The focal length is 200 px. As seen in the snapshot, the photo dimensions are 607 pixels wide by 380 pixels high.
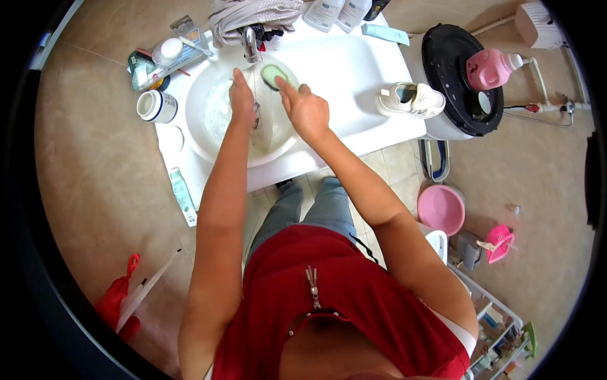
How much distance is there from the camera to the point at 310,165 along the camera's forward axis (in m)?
0.52

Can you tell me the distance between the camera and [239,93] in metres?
0.36

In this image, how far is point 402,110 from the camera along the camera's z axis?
0.47m

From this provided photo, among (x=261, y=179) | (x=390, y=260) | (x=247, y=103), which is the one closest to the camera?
(x=390, y=260)

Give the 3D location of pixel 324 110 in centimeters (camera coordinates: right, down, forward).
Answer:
(4.1, -13.5, 36.5)

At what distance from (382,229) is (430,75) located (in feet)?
2.06

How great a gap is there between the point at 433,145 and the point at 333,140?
4.438 ft

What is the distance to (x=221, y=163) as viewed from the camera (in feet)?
1.12

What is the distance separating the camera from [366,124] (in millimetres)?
631

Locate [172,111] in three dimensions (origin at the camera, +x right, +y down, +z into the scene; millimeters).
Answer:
(-375, -193, 434)

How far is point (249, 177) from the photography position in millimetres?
529

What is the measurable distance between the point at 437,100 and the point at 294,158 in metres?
0.48

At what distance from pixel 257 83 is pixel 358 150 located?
0.36 metres

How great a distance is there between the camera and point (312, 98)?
13.64 inches

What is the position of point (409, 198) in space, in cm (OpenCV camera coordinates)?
(89.6, 15.7, 147.4)

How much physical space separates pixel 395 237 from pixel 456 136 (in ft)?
2.35

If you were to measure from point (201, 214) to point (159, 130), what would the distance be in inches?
13.95

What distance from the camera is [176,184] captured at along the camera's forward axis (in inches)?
18.69

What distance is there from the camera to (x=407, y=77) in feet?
1.61

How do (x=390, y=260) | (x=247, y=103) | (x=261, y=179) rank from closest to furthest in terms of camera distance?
(x=390, y=260) < (x=247, y=103) < (x=261, y=179)

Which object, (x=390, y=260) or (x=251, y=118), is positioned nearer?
(x=390, y=260)
